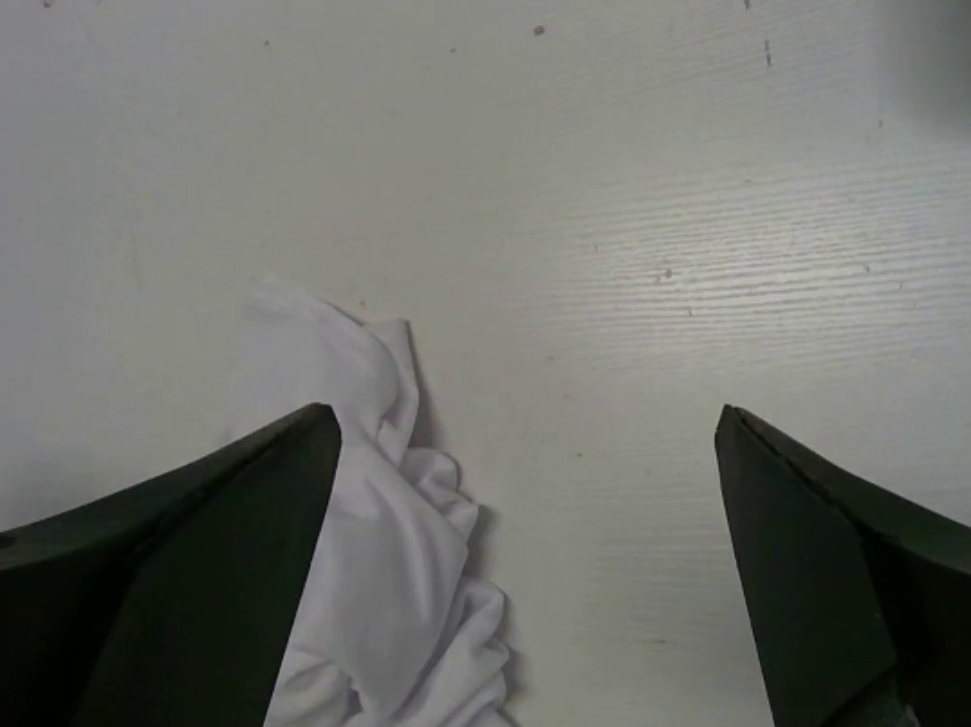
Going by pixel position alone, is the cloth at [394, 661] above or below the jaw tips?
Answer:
Below
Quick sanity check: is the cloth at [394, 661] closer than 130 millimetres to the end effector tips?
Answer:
Nope
